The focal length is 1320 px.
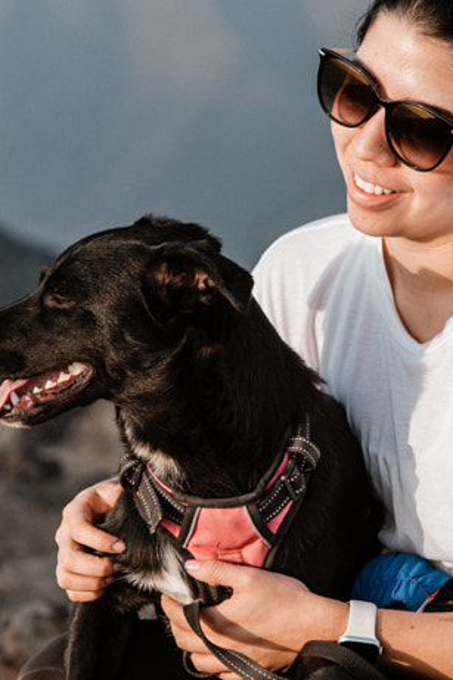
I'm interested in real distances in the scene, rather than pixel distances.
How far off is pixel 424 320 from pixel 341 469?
289 mm

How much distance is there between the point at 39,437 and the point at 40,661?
7104 millimetres

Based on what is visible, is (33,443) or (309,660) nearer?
(309,660)

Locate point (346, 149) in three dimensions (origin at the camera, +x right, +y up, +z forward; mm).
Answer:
(199, 317, 2177)

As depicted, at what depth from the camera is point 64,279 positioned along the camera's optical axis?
245cm

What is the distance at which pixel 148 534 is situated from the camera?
2.28 metres

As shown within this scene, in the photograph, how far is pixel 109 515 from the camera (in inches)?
93.7

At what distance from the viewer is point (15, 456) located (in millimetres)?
8177

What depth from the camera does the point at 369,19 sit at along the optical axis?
2.19 meters

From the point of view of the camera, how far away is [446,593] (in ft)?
6.84

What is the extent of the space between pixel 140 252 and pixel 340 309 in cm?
37

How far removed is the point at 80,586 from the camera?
7.47 feet

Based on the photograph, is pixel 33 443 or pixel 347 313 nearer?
pixel 347 313

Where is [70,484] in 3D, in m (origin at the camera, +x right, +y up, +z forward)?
(-0.93, -0.86, 8.08)

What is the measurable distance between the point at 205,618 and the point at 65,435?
24.2 feet

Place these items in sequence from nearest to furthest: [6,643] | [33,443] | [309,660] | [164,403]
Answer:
[309,660] < [164,403] < [6,643] < [33,443]

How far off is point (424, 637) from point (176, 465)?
1.92 feet

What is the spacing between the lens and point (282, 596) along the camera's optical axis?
2.02 meters

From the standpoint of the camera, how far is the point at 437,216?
6.93 ft

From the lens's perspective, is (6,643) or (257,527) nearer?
(257,527)

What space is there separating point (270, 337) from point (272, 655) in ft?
1.83

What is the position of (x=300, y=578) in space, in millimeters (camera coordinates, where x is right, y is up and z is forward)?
(120, -385, 2162)

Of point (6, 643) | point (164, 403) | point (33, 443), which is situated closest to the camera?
point (164, 403)
